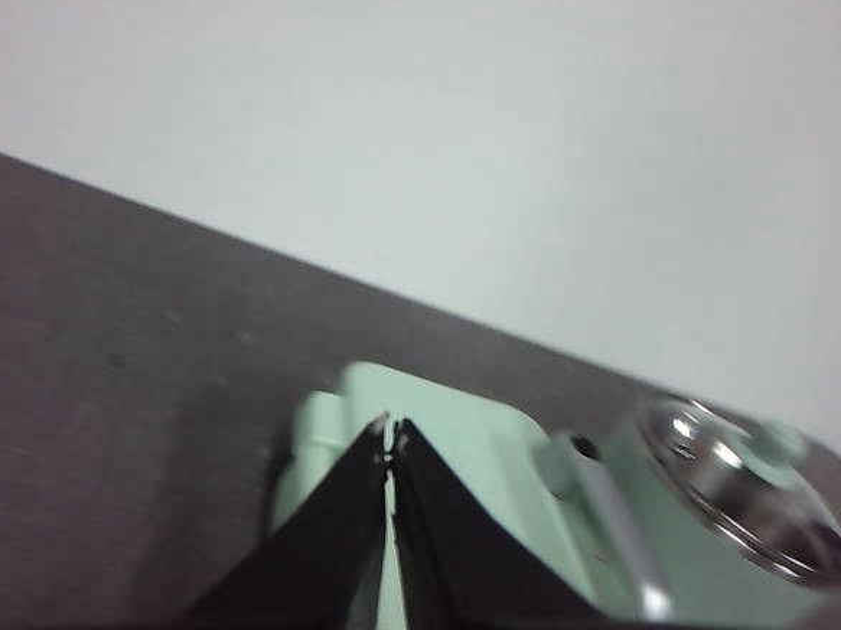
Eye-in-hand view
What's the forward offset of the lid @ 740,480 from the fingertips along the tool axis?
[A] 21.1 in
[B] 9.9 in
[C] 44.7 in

B

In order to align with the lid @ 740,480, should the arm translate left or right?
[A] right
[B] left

A

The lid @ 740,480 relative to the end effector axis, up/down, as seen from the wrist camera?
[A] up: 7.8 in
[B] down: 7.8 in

B

